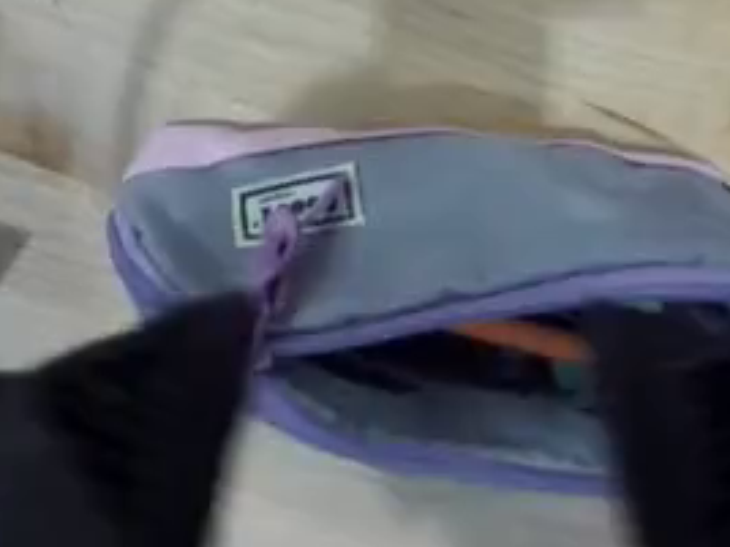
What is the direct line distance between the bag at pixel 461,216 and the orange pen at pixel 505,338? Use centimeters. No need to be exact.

It comes to 4 cm.

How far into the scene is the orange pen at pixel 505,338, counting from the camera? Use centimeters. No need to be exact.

I'd estimate 29 cm.

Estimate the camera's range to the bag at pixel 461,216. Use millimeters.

I'd say 289 mm.

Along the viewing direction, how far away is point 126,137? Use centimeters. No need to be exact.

Roughly 35 cm.

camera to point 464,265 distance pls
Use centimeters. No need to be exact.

I'd say 28 cm.

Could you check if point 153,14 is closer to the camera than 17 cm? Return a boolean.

false

